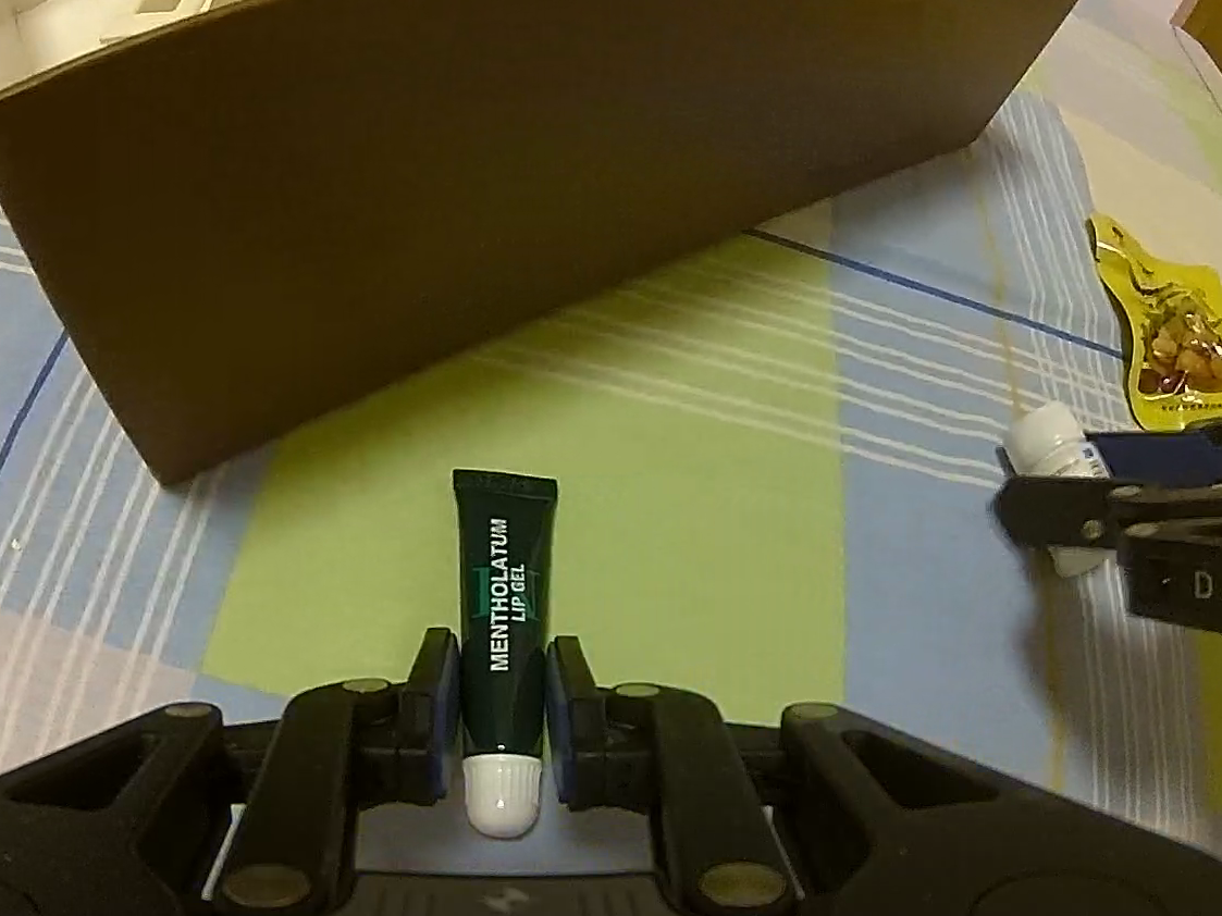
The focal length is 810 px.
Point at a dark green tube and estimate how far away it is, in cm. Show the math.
Pixel: (502, 511)
Edge pixels: (505, 473), (505, 836)
Apparent size = 836 - 473 = 363 px
Real size ≈ 6.7 cm
Distance from the camera = focal length * real size / apparent size = 810 * 6.7 / 363 = 15.0 cm
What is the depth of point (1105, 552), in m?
0.176
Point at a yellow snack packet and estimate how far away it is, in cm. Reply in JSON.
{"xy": [1190, 349], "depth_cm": 22.5}
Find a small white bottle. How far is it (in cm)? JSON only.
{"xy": [1046, 443], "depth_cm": 19.2}
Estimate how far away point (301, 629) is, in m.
0.167
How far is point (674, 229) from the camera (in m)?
0.211
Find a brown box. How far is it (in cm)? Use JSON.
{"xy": [303, 192], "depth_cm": 12.5}
